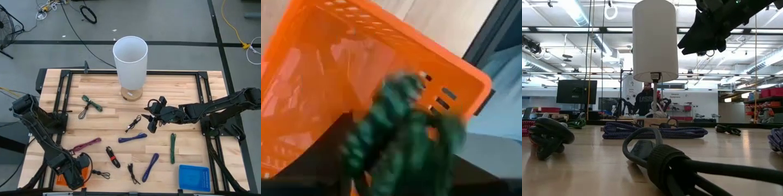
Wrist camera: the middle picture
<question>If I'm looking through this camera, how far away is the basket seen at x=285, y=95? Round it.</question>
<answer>0.17 metres.</answer>
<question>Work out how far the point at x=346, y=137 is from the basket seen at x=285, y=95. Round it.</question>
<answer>0.11 metres.</answer>
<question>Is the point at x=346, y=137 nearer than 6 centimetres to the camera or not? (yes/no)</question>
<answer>No.</answer>
